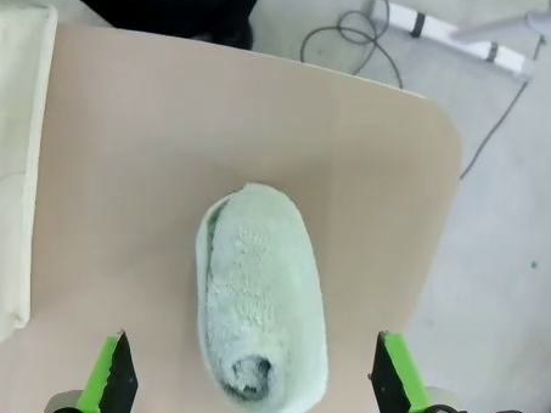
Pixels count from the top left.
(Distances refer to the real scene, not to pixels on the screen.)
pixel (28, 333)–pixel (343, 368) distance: 28 centimeters
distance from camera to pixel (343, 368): 34 centimeters
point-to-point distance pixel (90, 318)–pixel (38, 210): 10 centimeters
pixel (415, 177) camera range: 30 centimeters
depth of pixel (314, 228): 31 centimeters
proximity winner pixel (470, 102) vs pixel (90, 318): pixel (90, 318)
